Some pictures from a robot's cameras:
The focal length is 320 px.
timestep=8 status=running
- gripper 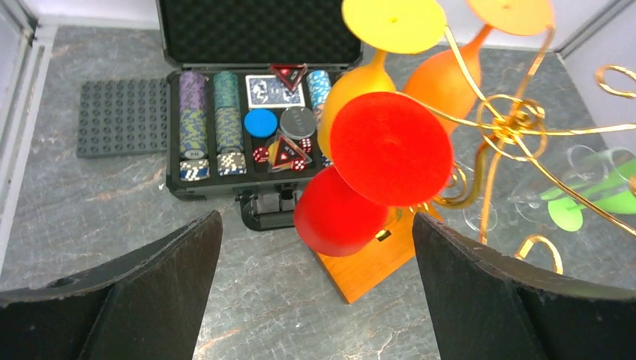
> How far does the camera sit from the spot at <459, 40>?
0.762 m
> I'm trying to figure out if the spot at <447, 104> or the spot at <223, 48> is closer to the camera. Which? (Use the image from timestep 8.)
The spot at <447, 104>
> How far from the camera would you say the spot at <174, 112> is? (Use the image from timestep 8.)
0.484 m
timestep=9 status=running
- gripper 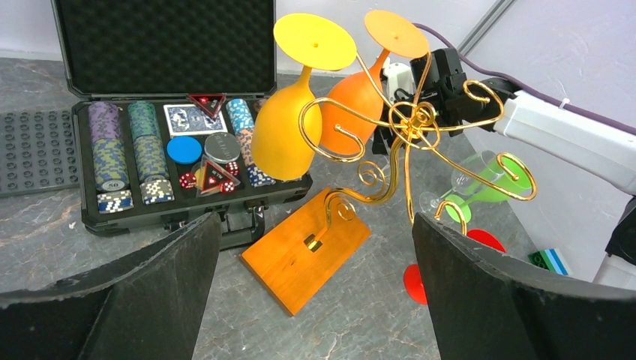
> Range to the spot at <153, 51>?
0.526 m
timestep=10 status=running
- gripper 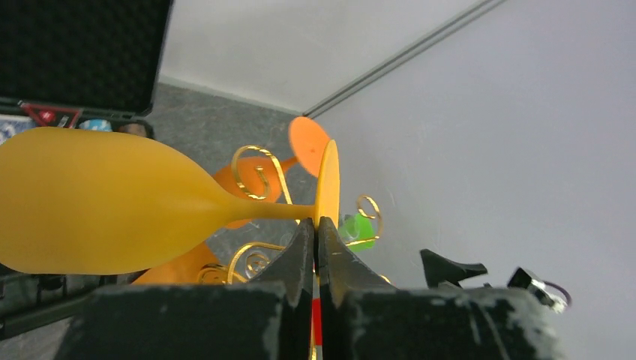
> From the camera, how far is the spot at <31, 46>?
0.401 m
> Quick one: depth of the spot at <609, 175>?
0.689 m
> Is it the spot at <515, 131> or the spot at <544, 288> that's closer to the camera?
The spot at <544, 288>
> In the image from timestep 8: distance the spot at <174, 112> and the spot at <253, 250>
0.238 m
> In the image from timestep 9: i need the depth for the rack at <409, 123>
0.304 m
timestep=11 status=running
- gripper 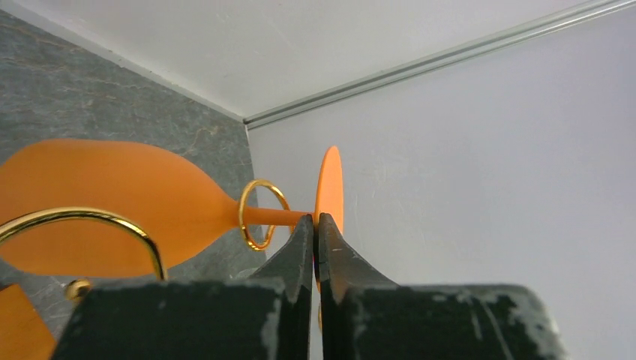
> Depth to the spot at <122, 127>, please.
0.501 m
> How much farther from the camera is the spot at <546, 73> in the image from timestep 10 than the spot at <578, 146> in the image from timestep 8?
0.335 m
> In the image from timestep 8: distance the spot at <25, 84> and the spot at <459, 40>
0.857 m
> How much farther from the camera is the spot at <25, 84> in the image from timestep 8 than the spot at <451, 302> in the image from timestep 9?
0.411 m
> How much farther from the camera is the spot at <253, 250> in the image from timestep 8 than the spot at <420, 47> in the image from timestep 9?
0.139 m
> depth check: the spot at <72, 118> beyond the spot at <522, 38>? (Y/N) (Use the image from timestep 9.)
N
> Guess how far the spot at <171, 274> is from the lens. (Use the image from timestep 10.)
0.506 m
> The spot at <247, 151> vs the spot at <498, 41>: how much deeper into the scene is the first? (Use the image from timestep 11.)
0.134 m
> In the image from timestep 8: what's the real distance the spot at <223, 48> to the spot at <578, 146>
0.536 m
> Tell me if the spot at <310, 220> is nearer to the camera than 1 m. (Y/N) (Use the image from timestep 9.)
Y
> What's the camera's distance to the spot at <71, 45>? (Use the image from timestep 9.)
0.471 m
